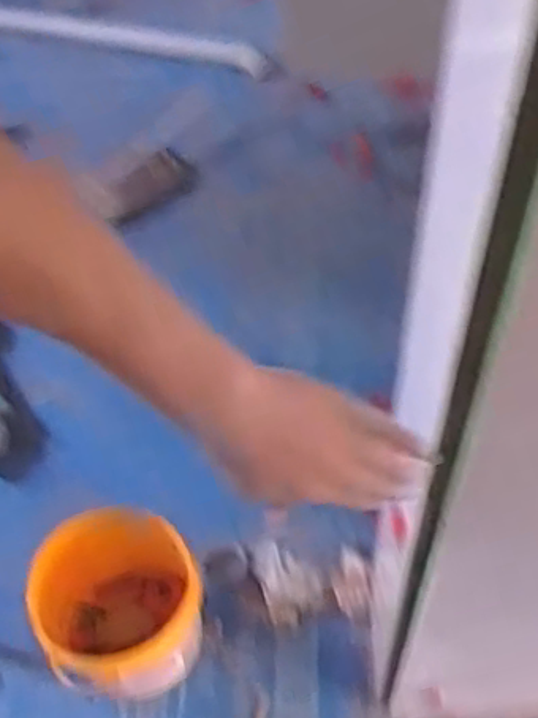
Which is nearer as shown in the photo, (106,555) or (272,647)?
(106,555)

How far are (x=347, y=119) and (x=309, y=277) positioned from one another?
412 mm

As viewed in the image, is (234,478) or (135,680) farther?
(135,680)

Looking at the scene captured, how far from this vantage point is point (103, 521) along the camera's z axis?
1.282 meters

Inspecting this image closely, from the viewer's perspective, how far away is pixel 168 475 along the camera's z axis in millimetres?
1787

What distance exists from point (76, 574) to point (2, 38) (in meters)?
1.350

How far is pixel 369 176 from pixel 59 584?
3.478 feet

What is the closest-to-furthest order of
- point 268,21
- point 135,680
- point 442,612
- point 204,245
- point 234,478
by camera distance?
point 234,478, point 442,612, point 135,680, point 204,245, point 268,21

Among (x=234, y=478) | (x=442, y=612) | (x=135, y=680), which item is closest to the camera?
(x=234, y=478)

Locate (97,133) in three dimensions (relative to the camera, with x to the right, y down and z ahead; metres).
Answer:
(-0.357, -0.470, 1.943)

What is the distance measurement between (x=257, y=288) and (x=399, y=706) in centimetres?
84.5

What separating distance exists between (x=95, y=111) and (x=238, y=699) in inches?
48.88

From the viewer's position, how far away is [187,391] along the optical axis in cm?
51.4

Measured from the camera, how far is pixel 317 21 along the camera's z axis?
2.385m

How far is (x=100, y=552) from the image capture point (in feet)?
4.161

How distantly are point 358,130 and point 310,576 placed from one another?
0.992 meters

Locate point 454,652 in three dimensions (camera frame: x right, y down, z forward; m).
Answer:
(0.248, 0.393, 1.185)

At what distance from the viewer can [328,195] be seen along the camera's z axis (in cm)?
188.5

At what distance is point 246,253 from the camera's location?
183.1 centimetres

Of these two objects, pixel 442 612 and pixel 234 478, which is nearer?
pixel 234 478

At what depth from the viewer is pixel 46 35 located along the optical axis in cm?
210.8

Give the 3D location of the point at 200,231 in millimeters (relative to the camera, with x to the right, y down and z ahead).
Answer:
(-138, -257, 1858)

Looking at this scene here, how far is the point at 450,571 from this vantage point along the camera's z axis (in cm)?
115.7
